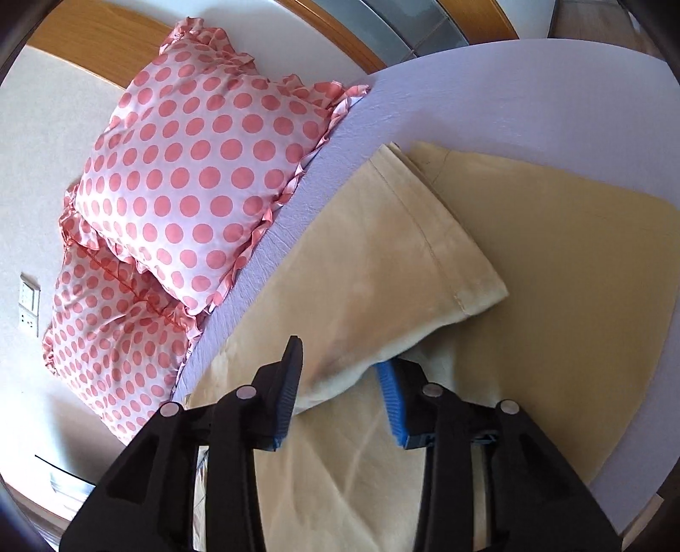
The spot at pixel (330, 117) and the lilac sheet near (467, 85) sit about 22 centimetres from each other.
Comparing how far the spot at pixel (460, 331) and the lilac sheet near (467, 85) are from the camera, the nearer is the spot at pixel (460, 331).
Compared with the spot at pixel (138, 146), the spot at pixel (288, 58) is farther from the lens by 15 centimetres.
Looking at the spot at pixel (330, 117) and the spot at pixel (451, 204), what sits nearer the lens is the spot at pixel (451, 204).
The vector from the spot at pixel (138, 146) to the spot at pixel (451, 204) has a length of 40 centimetres.
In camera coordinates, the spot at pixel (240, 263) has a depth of 34 centimetres.
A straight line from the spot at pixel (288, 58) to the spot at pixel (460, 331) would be 60 centimetres long.
